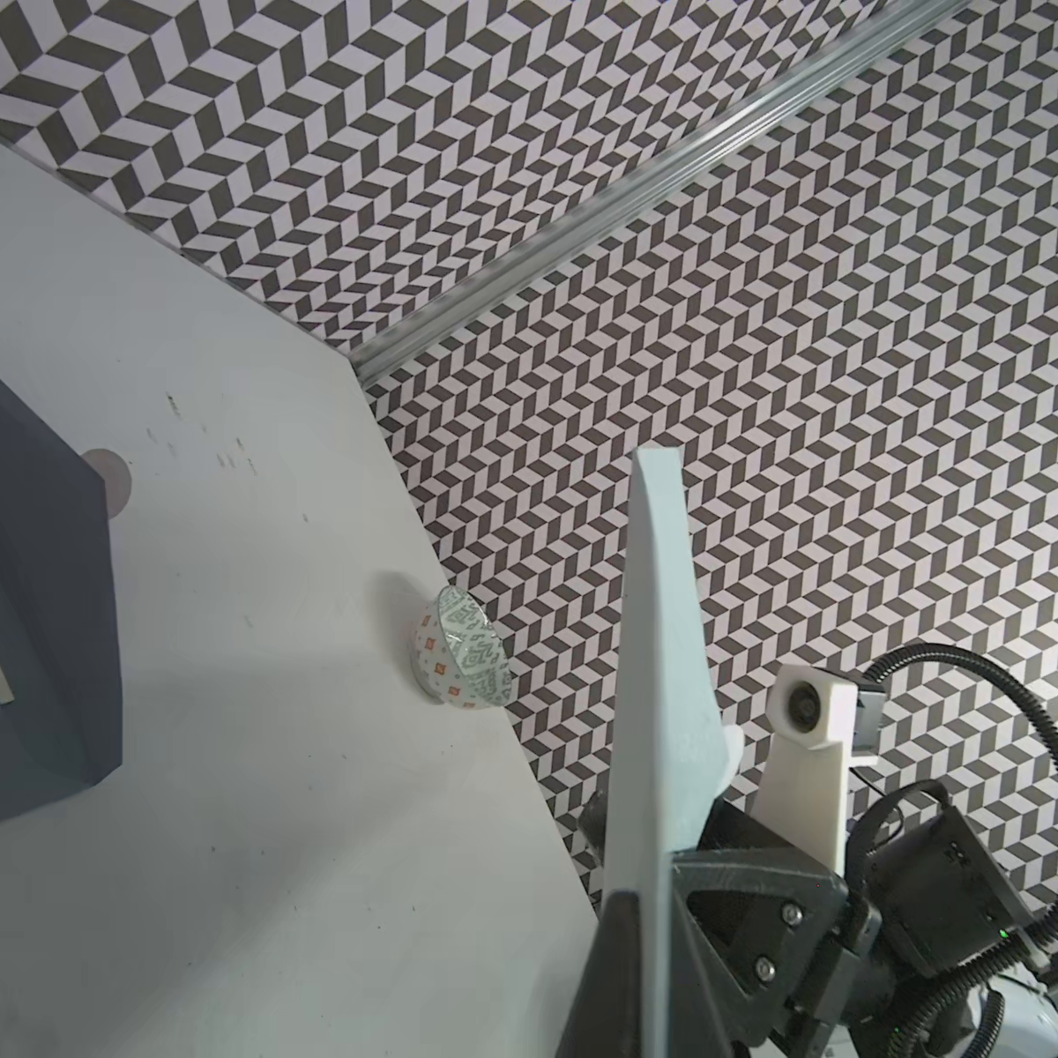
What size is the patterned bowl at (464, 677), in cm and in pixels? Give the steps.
True size: about 11.1 cm
Edges: (443, 589), (470, 708)
Apparent size = sqrt((470 - 443)^2 + (708 - 589)^2) = 122 px
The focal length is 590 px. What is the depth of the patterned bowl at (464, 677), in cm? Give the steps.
Depth = focal length * true size / apparent size = 590 * 11.1 / 122 = 53.7 cm
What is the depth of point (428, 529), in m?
0.790
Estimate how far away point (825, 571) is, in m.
0.712
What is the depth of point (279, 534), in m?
0.468
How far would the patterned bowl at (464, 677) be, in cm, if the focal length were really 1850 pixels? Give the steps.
Depth = focal length * true size / apparent size = 1850 * 11.1 / 122 = 168.3 cm
